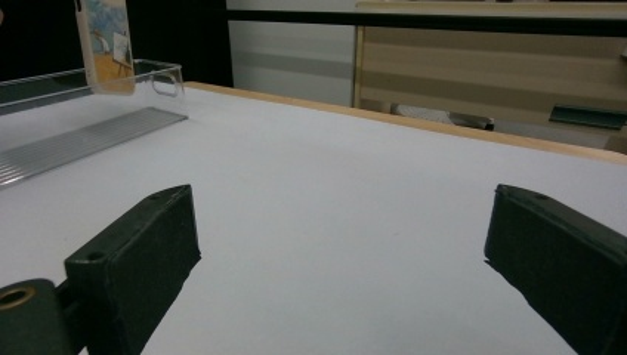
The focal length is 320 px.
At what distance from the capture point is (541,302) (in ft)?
0.25

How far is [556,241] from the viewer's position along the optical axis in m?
0.07

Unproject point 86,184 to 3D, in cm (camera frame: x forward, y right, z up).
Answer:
(30.6, -21.7, -0.7)

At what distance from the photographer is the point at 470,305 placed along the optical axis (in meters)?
0.19

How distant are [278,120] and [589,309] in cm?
41.7

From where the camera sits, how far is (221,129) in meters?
0.43

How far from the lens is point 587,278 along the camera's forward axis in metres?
0.07

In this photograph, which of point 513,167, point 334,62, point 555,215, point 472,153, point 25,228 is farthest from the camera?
point 334,62

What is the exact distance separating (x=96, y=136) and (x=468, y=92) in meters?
1.36

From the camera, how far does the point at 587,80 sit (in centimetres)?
111.3

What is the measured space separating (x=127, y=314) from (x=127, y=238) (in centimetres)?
1.4

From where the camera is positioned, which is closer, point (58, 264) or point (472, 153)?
point (58, 264)

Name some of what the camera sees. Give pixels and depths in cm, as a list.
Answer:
- case (105, 45): 40.2 cm
- tray (74, 111): 33.9 cm

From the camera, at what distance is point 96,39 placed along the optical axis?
0.39 metres

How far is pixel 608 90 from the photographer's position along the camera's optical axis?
109.8cm

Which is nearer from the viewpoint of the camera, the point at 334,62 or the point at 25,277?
the point at 25,277

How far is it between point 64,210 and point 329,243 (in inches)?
8.85

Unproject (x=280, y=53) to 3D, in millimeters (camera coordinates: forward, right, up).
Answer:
(1651, -168, 633)
